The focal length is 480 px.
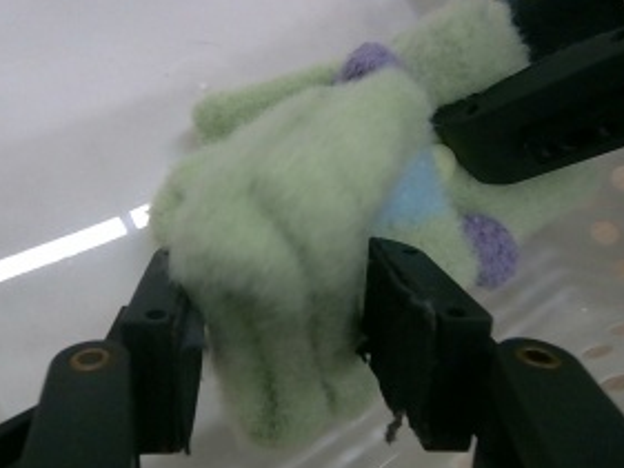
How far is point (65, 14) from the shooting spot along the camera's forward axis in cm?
14.8

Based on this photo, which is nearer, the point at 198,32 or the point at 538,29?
the point at 538,29

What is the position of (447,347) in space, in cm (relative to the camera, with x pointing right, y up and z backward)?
(1.9, -1.6, -7.0)

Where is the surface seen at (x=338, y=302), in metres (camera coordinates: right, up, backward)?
(0.005, -0.013, -0.095)

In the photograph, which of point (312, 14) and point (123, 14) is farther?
point (312, 14)

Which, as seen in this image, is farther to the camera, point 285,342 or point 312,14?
point 312,14

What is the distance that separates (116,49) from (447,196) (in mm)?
113

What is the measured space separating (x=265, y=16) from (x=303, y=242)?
4.40 inches

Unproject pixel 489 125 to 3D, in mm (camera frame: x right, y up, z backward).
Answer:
(40, 25, -115)

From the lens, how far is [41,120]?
0.453 feet

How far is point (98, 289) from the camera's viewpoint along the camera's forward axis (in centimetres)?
13.4

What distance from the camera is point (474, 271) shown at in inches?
5.10

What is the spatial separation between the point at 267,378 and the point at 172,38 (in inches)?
4.65

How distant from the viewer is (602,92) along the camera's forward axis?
104 mm

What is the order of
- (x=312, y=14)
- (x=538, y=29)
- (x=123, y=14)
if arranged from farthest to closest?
(x=312, y=14)
(x=123, y=14)
(x=538, y=29)

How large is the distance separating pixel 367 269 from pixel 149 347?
4.5 centimetres

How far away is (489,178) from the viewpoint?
127mm

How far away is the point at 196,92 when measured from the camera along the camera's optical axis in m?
0.159

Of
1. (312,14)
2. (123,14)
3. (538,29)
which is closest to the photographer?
(538,29)

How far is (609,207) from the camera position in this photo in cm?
17.8

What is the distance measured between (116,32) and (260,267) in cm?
10.9

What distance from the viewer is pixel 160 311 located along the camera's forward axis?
0.073 metres

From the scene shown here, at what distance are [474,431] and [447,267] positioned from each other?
58 millimetres
